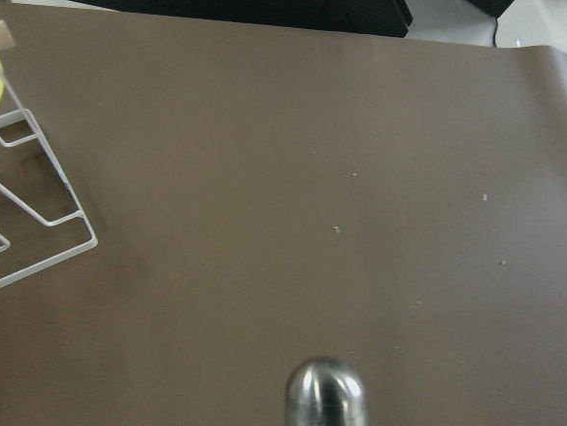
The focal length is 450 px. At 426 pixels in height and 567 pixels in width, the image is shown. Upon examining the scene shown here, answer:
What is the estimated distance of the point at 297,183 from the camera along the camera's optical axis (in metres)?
0.420

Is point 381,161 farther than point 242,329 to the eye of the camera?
Yes

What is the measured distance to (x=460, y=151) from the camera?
0.468m

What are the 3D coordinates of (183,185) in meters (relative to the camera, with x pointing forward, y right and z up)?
(0.398, -0.088, 0.024)

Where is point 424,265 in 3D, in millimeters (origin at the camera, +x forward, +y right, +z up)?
(416, 131, -48)

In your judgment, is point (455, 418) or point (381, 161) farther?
point (381, 161)

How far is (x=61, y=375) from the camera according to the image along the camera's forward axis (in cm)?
33.1

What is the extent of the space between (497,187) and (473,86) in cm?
12.3

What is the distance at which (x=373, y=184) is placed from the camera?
1.427 feet

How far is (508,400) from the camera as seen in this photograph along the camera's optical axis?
15.21 inches

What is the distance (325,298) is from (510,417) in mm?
189

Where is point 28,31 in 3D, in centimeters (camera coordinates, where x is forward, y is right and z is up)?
(42.0, -23.4, 16.6)

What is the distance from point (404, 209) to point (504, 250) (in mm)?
108

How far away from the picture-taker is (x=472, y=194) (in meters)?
0.453

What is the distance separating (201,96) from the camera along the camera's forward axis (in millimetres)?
432

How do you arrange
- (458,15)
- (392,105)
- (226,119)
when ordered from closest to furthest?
1. (226,119)
2. (392,105)
3. (458,15)

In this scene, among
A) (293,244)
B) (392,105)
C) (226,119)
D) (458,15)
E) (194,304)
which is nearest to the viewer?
(194,304)

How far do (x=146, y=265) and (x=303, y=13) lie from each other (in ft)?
1.102

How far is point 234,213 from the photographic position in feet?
1.306

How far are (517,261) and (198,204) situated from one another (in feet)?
1.019

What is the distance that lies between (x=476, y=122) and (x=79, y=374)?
44.6 cm

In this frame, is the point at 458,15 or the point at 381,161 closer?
the point at 381,161

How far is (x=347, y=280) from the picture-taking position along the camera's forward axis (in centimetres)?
39.7
